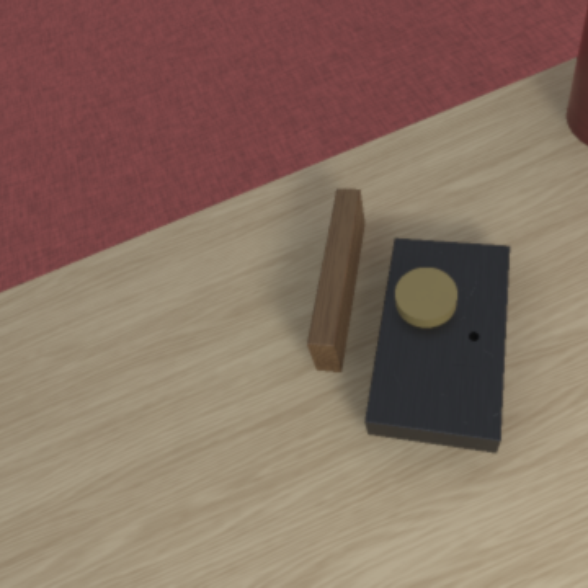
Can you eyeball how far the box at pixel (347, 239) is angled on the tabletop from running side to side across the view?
79 degrees
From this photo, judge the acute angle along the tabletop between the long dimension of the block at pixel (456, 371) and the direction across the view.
78 degrees
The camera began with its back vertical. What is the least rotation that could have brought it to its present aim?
57 degrees
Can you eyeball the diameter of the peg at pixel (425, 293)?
39mm
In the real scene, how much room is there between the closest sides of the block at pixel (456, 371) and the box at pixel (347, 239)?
23mm
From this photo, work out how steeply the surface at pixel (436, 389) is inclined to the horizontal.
0 degrees
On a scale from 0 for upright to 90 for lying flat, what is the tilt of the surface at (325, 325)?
90 degrees
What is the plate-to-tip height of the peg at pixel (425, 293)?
10mm
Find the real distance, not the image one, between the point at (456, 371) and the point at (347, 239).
113mm
